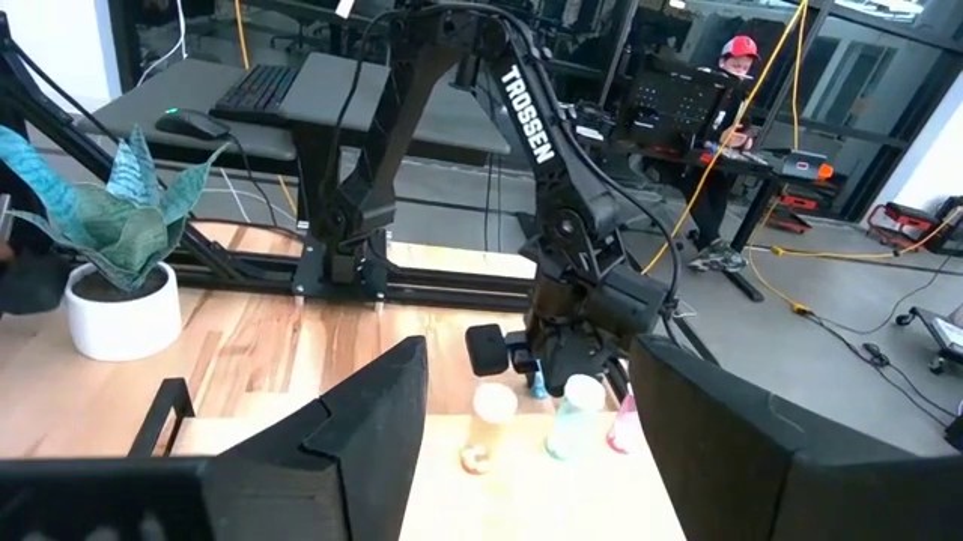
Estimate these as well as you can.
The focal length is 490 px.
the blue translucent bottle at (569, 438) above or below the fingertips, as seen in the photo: below
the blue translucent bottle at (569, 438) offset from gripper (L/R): 44 millimeters right
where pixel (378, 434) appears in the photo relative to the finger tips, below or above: below
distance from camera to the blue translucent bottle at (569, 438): 344 millimeters
